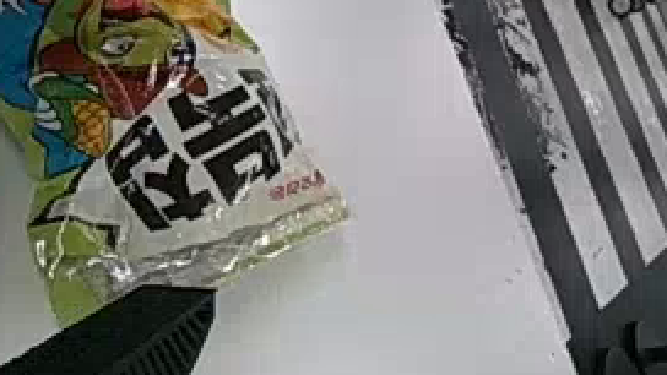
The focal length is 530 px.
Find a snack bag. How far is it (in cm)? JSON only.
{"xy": [126, 87], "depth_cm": 23.2}
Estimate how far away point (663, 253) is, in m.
3.121
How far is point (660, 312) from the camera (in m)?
2.779
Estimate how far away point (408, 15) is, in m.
0.523
